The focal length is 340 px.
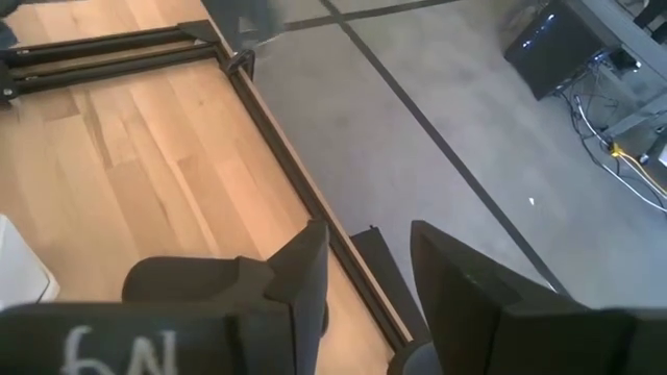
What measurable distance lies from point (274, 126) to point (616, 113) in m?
2.832

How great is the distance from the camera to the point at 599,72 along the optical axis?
7.640 ft

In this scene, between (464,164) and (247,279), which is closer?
(247,279)

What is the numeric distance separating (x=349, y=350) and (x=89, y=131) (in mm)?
503

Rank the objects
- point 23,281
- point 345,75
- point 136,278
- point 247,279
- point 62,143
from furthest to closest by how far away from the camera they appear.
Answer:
1. point 345,75
2. point 62,143
3. point 136,278
4. point 23,281
5. point 247,279

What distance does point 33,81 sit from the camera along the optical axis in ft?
1.649

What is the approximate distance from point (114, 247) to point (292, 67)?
161.2 centimetres

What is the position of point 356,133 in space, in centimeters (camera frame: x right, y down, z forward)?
(13.1, -27.3, 178.2)

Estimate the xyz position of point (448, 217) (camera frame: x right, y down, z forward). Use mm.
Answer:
(586, 158, 1695)

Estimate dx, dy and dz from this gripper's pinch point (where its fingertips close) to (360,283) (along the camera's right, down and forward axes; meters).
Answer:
(0.032, 0.130, 0.401)

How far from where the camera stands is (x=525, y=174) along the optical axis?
2.010 m

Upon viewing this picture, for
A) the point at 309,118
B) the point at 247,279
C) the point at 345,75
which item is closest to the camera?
the point at 247,279

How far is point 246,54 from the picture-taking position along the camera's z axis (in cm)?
62.4

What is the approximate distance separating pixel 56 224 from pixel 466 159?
1.876 metres

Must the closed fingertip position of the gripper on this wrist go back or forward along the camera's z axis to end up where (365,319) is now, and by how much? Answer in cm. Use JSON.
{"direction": "forward", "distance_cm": 38.6}

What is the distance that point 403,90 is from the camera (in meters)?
2.050

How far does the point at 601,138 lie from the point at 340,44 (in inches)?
77.85

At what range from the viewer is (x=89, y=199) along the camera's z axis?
0.465 meters

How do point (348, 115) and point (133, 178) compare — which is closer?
point (133, 178)

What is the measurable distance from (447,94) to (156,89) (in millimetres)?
1937

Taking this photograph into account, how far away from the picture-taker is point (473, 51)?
8.111ft

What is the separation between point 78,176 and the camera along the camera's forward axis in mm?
474

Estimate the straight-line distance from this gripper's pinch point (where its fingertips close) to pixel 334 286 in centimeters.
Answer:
41.7

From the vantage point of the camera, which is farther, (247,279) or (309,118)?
(309,118)

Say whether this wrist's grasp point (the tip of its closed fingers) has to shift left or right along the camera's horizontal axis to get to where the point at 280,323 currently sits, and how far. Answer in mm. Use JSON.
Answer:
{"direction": "left", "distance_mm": 20}

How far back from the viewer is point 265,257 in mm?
498

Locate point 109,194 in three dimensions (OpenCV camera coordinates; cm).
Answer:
(-31.5, 1.2, 47.5)
